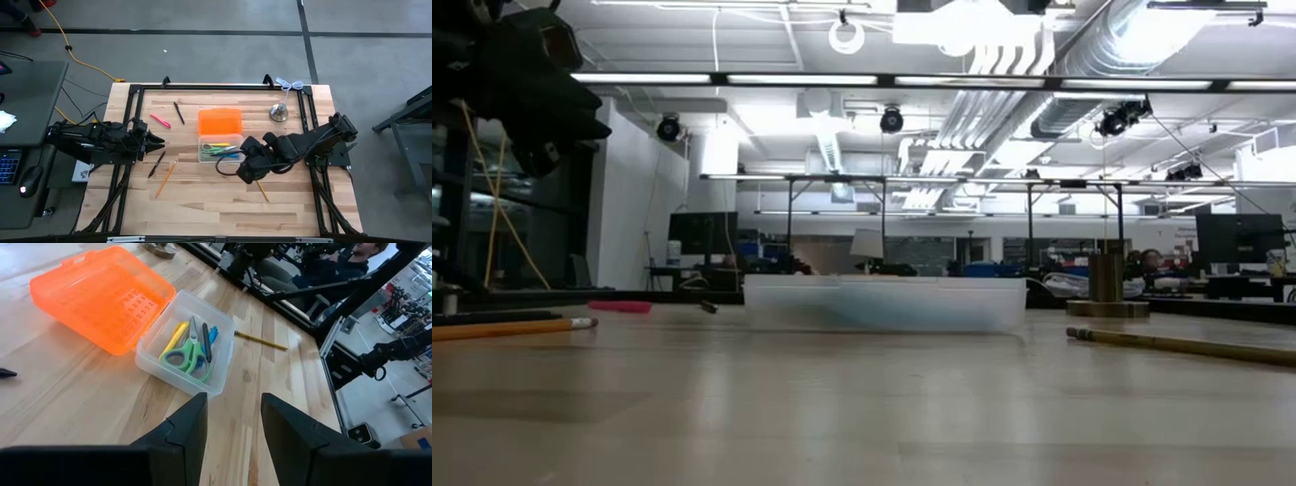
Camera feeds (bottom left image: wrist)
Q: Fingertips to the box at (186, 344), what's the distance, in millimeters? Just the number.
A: 260
